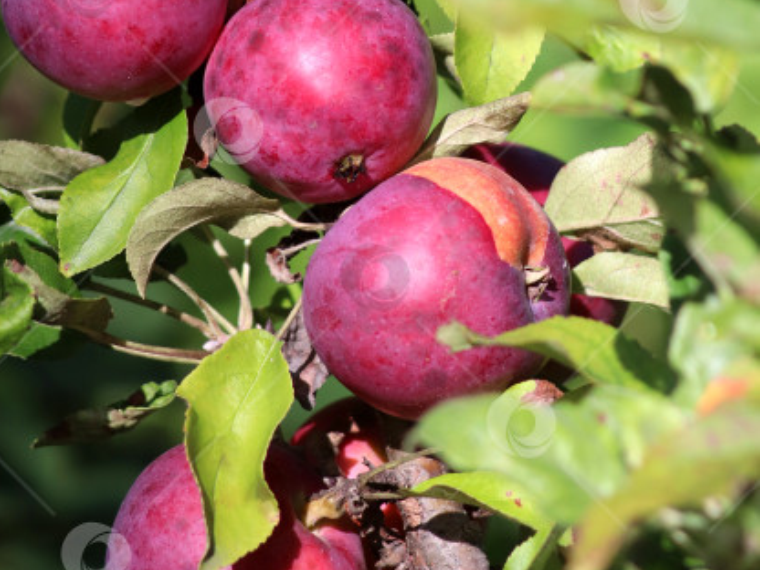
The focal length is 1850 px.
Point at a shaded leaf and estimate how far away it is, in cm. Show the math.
Position in the image: (236, 441)
Endpoints: (227, 563), (245, 331)
Size in the image = √((245 − 227)² + (563 − 331)²) = 233 px
Actual size ≈ 6.3 cm
Depth = focal length × actual size / size in the image = 1850 × 6.3 / 233 = 50.0 cm
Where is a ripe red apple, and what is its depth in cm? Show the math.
Position in the image: (432, 284)
Endpoints: (327, 366), (536, 201)
Size in the image = √((536 − 327)² + (366 − 201)²) = 266 px
Actual size ≈ 7.3 cm
Depth = focal length × actual size / size in the image = 1850 × 7.3 / 266 = 50.8 cm
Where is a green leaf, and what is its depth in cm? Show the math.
Position in the image: (550, 443)
Endpoints: (411, 439), (675, 428)
Size in the image = √((675 − 411)² + (439 − 428)²) = 264 px
Actual size ≈ 5.6 cm
Depth = focal length × actual size / size in the image = 1850 × 5.6 / 264 = 39.2 cm
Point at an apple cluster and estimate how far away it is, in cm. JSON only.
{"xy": [287, 99], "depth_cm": 52.5}
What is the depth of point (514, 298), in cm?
51.2
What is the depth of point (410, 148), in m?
0.547
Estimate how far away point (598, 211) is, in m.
0.574
